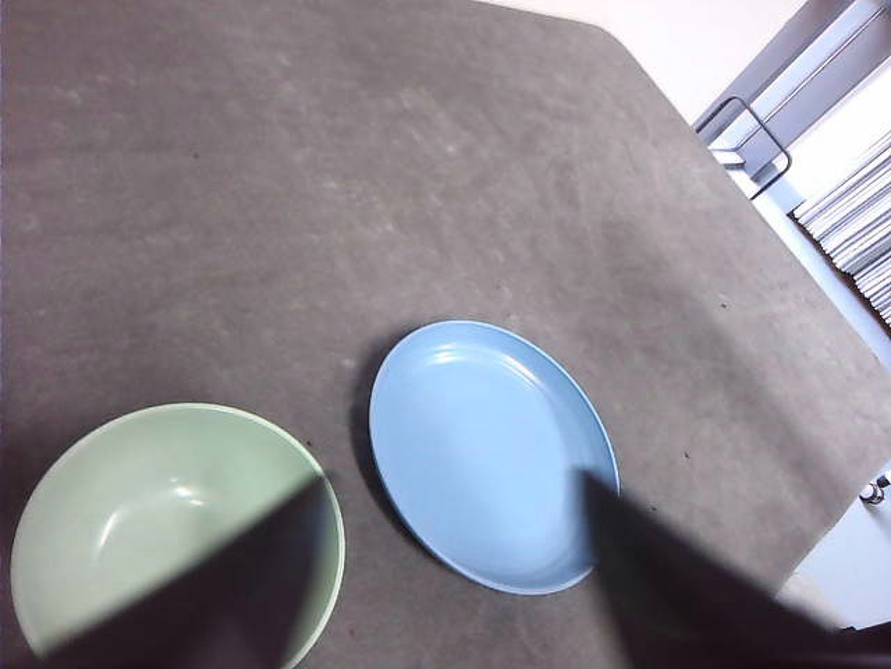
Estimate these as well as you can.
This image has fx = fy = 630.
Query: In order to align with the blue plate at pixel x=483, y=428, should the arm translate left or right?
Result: Right
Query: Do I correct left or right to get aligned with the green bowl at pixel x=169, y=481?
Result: Left
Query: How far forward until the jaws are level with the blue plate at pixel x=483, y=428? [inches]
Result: Approx. 11.9 in
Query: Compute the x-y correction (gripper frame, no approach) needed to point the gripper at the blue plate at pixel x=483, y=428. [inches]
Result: Right: 0.8 in, down: 6.1 in
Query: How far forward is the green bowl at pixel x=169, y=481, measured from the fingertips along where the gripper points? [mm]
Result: Approx. 178 mm
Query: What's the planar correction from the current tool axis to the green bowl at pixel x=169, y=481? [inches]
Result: Left: 5.9 in, down: 4.6 in
